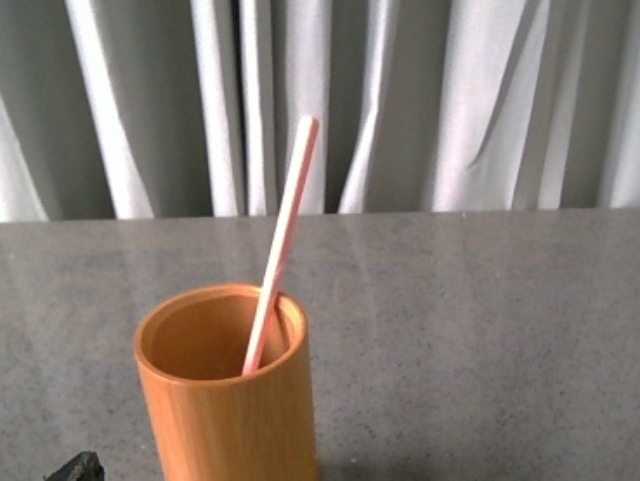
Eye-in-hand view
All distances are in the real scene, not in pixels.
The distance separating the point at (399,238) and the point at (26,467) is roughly 0.389 meters.
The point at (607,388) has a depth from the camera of 0.465 meters.
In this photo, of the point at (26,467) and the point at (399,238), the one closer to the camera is the point at (26,467).
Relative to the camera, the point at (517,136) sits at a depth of 0.670 meters.
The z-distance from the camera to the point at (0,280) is 0.625 meters.
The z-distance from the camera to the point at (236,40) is 0.658 meters.
